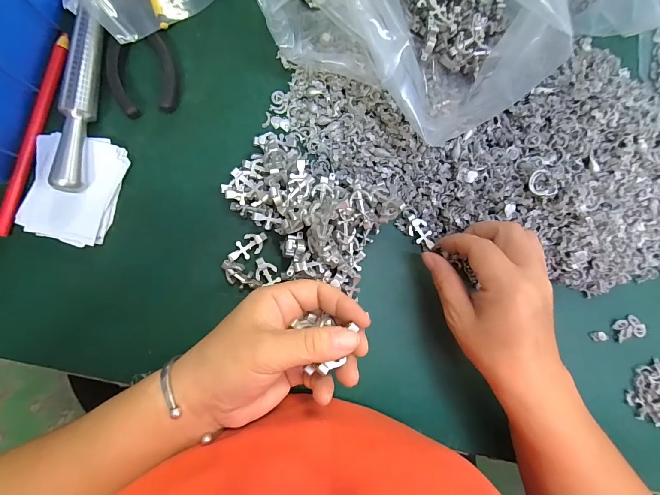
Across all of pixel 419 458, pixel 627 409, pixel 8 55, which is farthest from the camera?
pixel 627 409

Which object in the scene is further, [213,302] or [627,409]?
[627,409]

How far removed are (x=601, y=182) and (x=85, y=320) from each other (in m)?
0.445

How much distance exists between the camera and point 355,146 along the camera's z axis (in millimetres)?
280

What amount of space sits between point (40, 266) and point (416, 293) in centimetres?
32.2

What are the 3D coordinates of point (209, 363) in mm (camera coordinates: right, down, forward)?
(-68, 65, 181)

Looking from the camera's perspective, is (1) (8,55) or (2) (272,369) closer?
(2) (272,369)

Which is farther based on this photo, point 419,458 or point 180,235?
point 180,235

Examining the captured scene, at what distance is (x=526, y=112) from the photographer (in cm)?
27.5

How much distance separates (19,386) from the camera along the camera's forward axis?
90.7 centimetres

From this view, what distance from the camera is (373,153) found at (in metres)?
0.281

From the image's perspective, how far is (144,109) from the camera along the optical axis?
0.273 metres

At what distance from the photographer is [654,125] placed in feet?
0.906

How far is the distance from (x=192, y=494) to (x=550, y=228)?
316mm

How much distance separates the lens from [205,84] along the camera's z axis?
11.02 inches

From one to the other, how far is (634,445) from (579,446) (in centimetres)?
15.7

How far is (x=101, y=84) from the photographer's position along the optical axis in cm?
26.2

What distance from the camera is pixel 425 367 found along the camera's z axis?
0.951 ft

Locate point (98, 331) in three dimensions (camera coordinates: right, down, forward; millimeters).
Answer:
(-190, 69, 265)

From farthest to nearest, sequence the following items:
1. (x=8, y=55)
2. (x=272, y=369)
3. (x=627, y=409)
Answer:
1. (x=627, y=409)
2. (x=8, y=55)
3. (x=272, y=369)

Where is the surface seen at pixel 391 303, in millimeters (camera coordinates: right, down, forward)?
(55, 50, 292)

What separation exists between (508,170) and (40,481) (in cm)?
37.5

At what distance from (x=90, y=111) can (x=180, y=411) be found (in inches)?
9.28
